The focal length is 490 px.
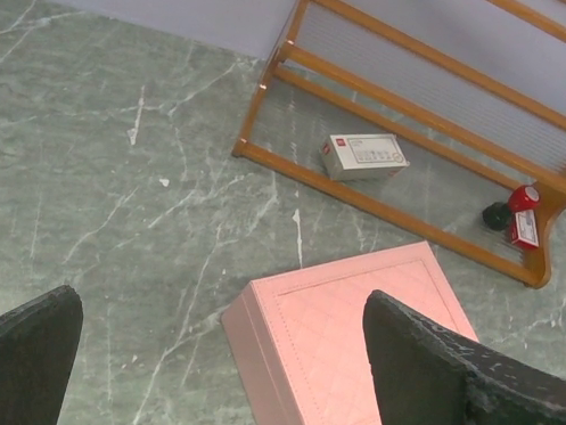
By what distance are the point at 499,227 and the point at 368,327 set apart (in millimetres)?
695

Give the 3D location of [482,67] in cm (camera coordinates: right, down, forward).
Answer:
(28.3, -20.6, 73.8)

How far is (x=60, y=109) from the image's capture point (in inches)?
23.61

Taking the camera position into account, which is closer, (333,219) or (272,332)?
(272,332)

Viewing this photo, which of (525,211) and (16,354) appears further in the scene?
(525,211)

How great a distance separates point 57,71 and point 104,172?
0.166m

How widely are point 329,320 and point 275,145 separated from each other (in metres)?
0.312

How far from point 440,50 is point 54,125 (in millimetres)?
524

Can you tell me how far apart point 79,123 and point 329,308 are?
382 millimetres

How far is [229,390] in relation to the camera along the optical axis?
0.505 meters

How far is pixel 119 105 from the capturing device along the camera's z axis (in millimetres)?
637

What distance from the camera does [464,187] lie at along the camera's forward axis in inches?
32.17

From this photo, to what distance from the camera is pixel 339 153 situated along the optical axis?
0.672 meters

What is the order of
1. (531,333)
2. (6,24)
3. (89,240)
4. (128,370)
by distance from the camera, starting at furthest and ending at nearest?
(531,333), (6,24), (89,240), (128,370)

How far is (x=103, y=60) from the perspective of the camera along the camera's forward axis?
2.184 ft

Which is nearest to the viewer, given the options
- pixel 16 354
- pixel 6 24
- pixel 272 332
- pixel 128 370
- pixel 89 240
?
pixel 16 354

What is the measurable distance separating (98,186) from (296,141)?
293mm

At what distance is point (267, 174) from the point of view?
67.4 centimetres

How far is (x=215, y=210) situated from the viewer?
0.613 meters

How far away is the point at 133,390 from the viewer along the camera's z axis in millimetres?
467

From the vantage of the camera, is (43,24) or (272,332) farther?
(43,24)

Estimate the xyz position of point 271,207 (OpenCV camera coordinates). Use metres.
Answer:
(-0.017, -0.005, 0.650)

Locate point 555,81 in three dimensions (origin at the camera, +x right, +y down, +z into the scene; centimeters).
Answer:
(38.9, -18.7, 74.8)
